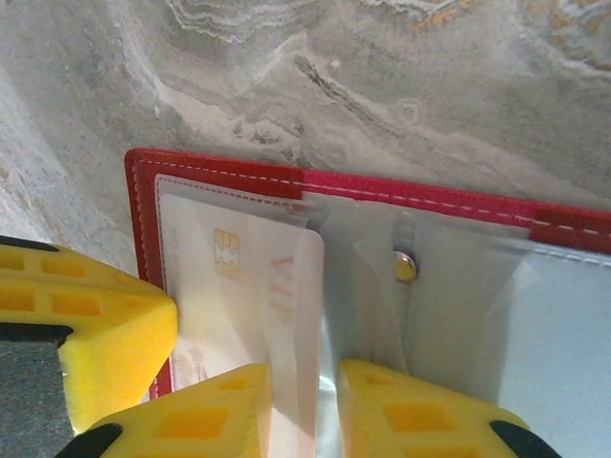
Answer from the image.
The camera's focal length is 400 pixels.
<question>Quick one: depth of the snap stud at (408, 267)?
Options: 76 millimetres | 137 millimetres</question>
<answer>76 millimetres</answer>
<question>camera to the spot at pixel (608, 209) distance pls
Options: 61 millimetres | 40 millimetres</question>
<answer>61 millimetres</answer>
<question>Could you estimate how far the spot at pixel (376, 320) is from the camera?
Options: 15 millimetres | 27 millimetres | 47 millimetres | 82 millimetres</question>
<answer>82 millimetres</answer>
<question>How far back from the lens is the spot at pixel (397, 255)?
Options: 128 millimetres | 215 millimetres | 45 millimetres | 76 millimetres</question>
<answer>76 millimetres</answer>
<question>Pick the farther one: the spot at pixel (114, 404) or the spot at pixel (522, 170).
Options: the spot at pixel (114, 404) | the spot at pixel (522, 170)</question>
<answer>the spot at pixel (114, 404)</answer>
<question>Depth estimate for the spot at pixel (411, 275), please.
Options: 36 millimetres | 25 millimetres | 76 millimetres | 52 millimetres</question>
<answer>76 millimetres</answer>
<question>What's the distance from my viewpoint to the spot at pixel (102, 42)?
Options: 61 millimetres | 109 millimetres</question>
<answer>109 millimetres</answer>
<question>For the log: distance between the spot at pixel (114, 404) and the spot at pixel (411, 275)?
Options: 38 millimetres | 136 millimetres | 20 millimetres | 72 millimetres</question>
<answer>72 millimetres</answer>
